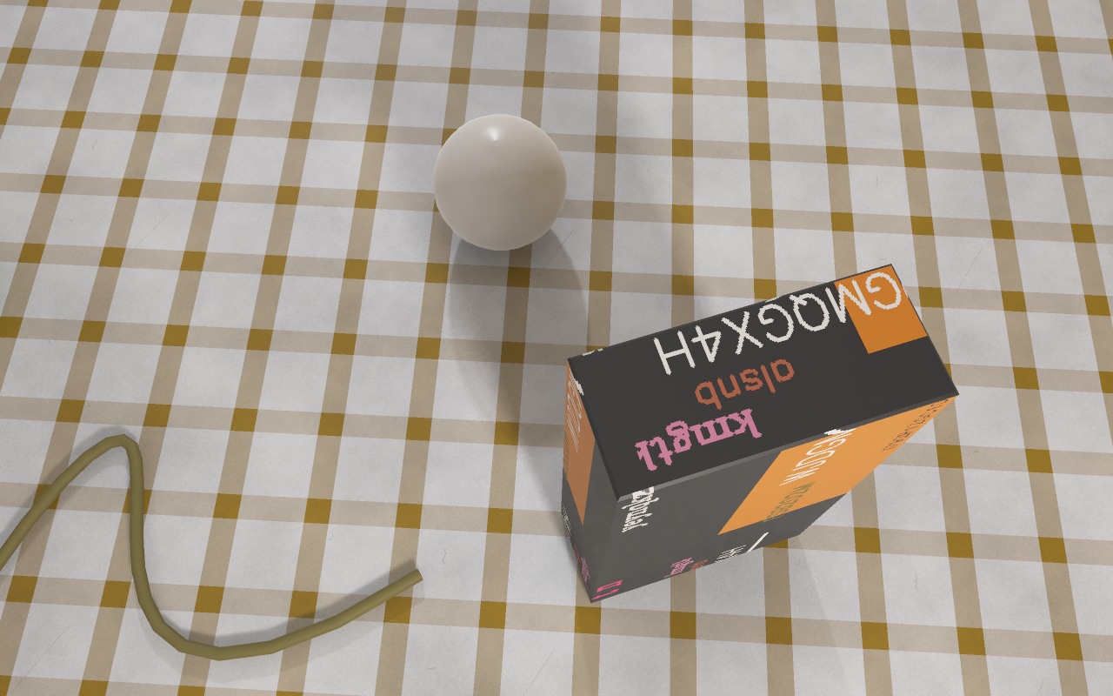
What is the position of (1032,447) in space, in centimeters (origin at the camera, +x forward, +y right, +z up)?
(38.3, 19.4, -4.1)

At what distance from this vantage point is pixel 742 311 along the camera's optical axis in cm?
23.0

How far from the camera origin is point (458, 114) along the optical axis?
0.45 metres

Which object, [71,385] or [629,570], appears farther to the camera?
[71,385]

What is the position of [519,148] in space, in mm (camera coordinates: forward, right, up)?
(373, -15, 79)

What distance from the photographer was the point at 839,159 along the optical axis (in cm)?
43.8

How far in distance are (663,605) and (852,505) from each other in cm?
8.6

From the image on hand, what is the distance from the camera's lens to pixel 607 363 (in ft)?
0.74

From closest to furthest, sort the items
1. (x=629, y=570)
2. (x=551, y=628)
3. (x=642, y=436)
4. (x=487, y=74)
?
(x=642, y=436)
(x=629, y=570)
(x=551, y=628)
(x=487, y=74)

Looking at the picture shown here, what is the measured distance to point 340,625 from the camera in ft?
1.15

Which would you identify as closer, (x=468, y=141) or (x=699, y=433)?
(x=699, y=433)

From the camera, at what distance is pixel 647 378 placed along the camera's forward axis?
0.732 ft

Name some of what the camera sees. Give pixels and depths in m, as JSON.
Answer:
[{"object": "box", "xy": [739, 426], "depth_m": 0.218}]

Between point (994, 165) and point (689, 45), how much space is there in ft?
0.51

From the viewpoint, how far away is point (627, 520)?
23.5 cm

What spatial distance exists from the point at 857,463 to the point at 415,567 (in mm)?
178

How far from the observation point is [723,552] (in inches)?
13.59

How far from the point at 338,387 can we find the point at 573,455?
6.06 inches
